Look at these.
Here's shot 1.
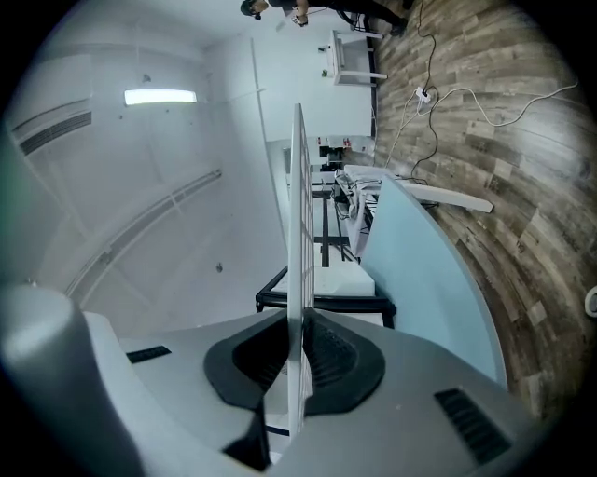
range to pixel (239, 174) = 2.9 meters
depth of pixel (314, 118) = 2.1 meters
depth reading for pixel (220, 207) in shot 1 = 3.1 meters
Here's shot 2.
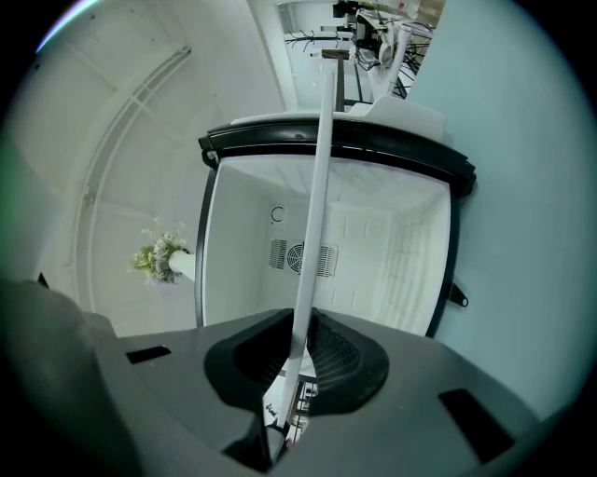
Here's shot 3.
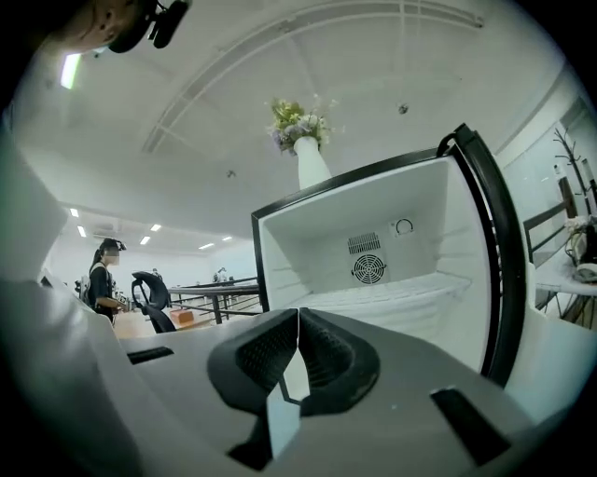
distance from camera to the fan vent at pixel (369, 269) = 0.4 meters
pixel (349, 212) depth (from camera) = 0.3 meters
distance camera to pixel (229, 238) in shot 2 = 0.3 meters
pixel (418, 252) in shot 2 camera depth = 0.2 meters
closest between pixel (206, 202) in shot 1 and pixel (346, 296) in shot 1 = Pixel (346, 296) in shot 1
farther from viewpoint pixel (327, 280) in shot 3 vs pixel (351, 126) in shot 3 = Pixel (351, 126) in shot 3
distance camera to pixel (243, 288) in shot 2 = 0.3 meters
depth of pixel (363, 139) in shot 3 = 2.2 meters
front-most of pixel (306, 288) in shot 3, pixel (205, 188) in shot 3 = Pixel (306, 288) in shot 3
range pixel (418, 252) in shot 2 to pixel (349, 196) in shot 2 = 0.2 meters
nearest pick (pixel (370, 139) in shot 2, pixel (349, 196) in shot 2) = Pixel (370, 139) in shot 2
